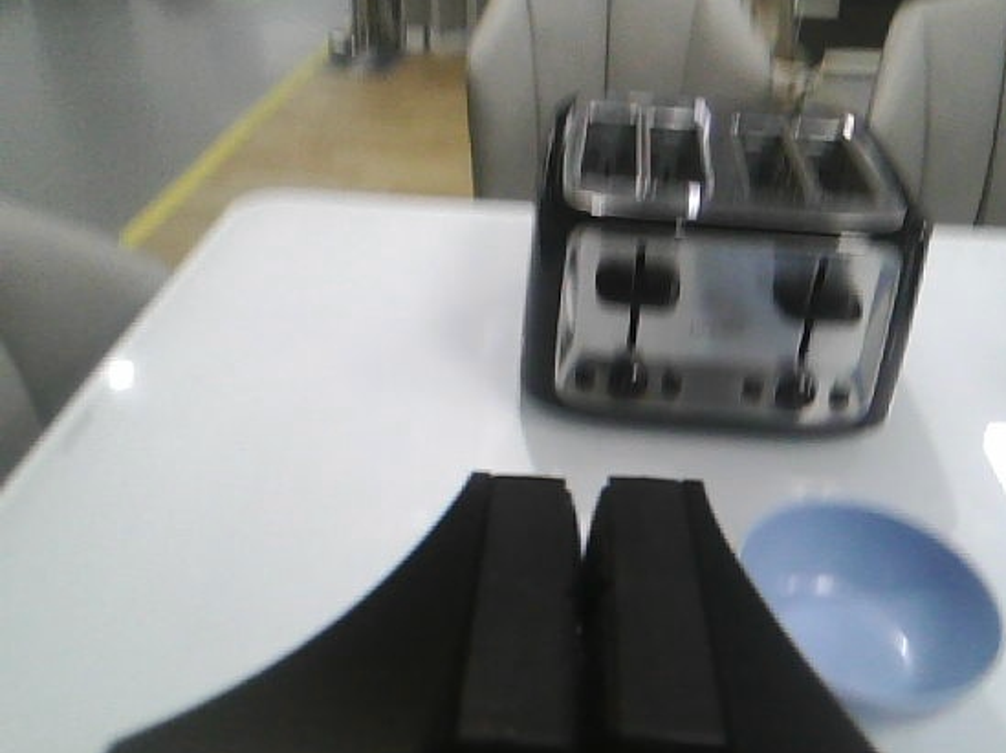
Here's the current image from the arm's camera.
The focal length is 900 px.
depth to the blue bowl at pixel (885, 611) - 51.2 cm
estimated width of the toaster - 24.6 cm
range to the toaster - 57.0 cm
